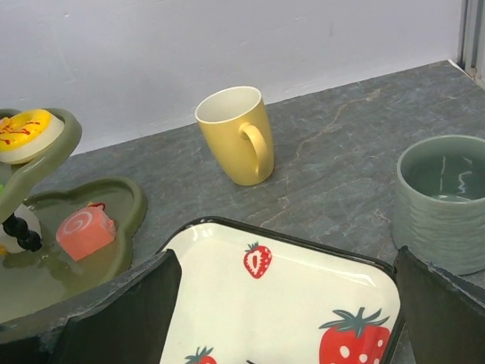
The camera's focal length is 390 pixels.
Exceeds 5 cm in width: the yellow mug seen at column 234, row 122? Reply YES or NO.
YES
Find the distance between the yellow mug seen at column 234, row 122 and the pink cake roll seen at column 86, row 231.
22 cm
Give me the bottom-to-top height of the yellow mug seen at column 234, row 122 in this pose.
10 cm
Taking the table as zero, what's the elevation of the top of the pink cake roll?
4 cm
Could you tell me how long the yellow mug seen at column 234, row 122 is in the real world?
12 cm
